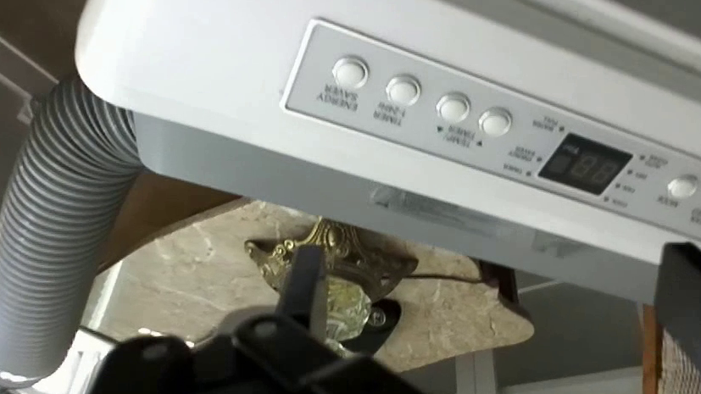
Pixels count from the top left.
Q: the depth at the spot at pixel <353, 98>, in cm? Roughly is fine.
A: Approx. 28 centimetres
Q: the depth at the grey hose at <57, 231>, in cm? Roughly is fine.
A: Approx. 77 centimetres
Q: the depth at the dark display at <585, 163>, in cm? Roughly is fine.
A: Approx. 31 centimetres
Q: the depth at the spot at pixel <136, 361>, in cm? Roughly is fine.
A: Approx. 11 centimetres
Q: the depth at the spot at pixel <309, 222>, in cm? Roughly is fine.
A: Approx. 82 centimetres
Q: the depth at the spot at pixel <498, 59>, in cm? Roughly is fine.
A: Approx. 27 centimetres
